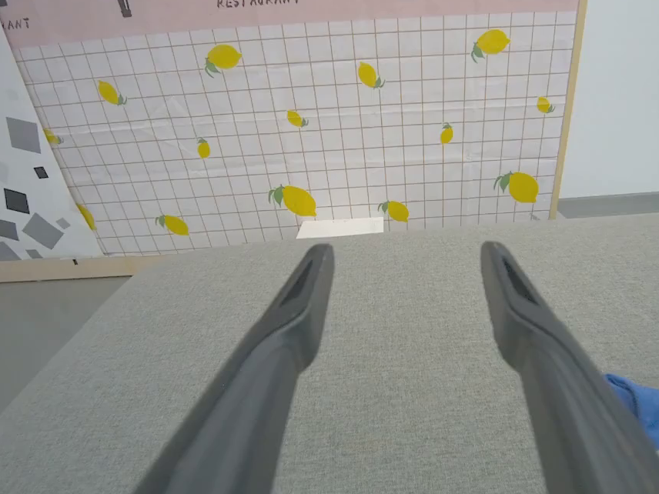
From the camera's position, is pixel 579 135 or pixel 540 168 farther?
pixel 579 135

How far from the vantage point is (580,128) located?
93.0 centimetres

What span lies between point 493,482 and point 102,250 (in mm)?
1126

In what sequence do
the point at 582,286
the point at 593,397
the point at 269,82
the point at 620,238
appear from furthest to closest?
1. the point at 269,82
2. the point at 620,238
3. the point at 582,286
4. the point at 593,397

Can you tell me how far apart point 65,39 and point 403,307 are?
35.68 inches

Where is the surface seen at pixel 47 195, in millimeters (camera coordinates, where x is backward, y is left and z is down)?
(-1010, 680, -128)

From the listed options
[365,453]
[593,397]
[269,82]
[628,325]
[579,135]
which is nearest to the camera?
[593,397]

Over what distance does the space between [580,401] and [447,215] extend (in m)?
0.903

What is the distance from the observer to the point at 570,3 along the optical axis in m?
0.654

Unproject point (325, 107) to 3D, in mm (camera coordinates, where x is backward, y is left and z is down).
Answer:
(-825, 9, -306)

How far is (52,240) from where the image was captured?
42.67 inches

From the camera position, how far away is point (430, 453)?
0.220 metres

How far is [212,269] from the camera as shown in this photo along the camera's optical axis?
455 mm

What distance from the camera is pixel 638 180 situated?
0.983 meters

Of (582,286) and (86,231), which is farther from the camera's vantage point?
(86,231)

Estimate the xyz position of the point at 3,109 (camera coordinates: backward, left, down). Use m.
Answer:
(-0.904, 0.712, -0.303)

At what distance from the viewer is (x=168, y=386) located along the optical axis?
0.311 meters

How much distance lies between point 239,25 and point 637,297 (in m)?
0.811

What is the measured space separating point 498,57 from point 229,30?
1.806 ft

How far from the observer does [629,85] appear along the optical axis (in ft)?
2.822

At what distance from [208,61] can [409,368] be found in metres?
0.775

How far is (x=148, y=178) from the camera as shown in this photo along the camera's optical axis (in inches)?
37.91

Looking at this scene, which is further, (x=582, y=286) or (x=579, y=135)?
(x=579, y=135)
